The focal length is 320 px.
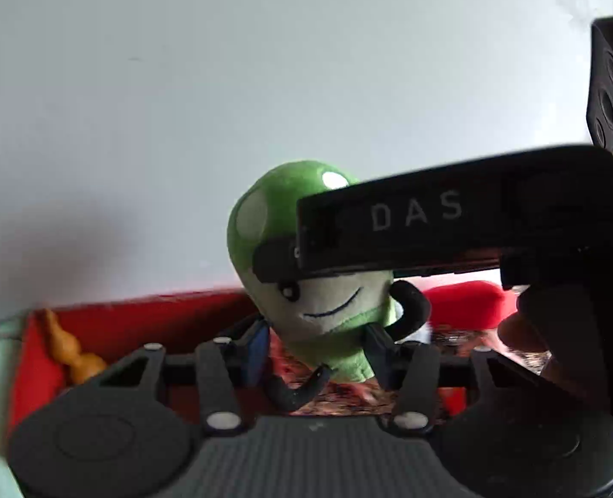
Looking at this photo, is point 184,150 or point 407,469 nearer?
point 407,469

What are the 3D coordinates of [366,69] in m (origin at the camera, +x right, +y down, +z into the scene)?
(0.060, -0.184, 0.283)

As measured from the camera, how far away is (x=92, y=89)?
0.702 ft

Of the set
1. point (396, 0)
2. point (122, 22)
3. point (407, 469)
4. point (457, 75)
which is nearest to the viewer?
point (407, 469)

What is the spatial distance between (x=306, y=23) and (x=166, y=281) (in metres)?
0.336

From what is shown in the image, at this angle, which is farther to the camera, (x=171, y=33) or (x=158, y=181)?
(x=158, y=181)

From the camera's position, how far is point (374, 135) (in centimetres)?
33.7

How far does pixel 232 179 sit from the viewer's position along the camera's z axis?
1.062 ft

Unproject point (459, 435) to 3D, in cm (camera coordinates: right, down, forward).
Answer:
(3.0, 3.8, 5.0)

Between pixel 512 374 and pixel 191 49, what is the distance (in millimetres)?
308

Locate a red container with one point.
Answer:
[138, 321]

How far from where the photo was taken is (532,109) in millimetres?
365

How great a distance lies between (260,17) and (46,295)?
42.3cm

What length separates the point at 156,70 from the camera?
8.95 inches

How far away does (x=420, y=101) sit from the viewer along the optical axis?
32.2 centimetres

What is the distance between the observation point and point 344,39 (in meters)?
0.257

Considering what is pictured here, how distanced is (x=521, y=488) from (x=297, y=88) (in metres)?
0.319

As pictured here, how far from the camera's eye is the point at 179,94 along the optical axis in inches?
9.80
